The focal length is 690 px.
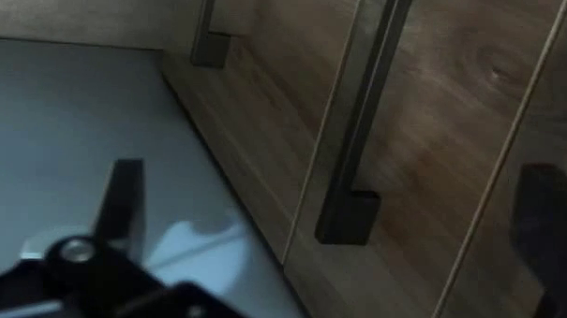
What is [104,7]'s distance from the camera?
2.858ft

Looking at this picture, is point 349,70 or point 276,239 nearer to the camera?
point 349,70

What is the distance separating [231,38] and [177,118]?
148 mm

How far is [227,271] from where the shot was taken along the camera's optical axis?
0.538m

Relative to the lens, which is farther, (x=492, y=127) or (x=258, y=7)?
(x=258, y=7)

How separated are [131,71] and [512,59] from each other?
23.10 inches

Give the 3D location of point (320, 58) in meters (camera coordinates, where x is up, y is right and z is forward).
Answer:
(0.072, 0.026, 0.489)

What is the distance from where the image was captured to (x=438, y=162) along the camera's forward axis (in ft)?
1.240

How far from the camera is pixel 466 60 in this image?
0.360m

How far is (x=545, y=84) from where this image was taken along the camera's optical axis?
31.6 cm

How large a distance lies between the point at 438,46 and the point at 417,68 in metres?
0.020

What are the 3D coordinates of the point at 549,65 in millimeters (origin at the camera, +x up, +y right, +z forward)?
(41, 114, 314)

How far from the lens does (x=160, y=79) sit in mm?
833

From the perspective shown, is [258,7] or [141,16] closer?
[258,7]

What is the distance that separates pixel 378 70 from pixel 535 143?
92 mm

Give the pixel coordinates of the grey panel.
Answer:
(52, 118)

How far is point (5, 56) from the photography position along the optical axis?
0.791m

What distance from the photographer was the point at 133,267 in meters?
0.111
